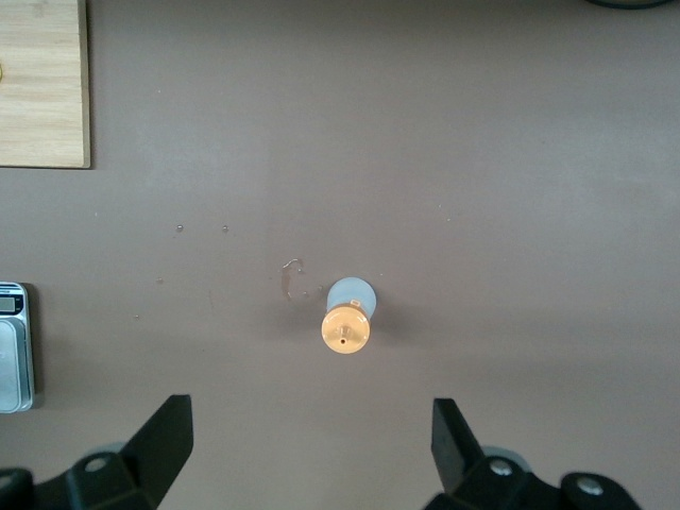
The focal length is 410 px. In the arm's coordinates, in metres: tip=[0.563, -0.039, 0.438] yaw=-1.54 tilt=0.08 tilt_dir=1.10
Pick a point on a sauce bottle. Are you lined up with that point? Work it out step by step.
Sauce bottle: at (347, 318)
Spot straight below the gripper: (354, 274)
Offset right in the picture: about -0.002 m
Offset up in the picture: about -0.028 m
Picture right, in the arm's axes = (cos(yaw), sin(yaw)) = (cos(-1.54), sin(-1.54)) = (0.031, -1.000)
Picture up, in the arm's axes = (-sin(yaw), cos(yaw)) = (1.000, 0.031)
Move = offset right * picture right + offset up * picture up = -0.002 * (0.031, -1.000) + (-0.028) * (1.000, 0.031) = (-0.028, 0.001) m
Target = tip + move = (0.563, -0.039) + (-0.028, 0.001) = (0.535, -0.038) m
Distance to move = sqrt((-0.028)^2 + 0.001^2) = 0.028 m
Lined up (within 0.02 m)? 0.028 >= 0.02, so no
